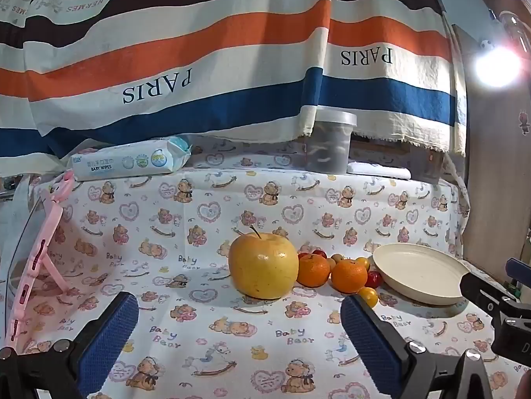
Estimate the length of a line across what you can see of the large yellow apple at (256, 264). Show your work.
Physical span: about 8.5 cm
Opposite edges: (228, 262), (298, 269)
Span in pixels = sqrt((298 - 228)^2 + (269 - 262)^2) = 70 px
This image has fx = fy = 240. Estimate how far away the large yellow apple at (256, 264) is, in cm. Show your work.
Depth = focal length * physical span / span in pixels = 240 * 8.5 / 70 = 29.1 cm
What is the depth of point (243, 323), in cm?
24.6
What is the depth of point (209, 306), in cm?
27.4
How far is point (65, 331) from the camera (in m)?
0.201
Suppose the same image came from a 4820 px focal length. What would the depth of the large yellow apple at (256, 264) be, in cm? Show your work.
Depth = focal length * physical span / span in pixels = 4820 * 8.5 / 70 = 585.3 cm
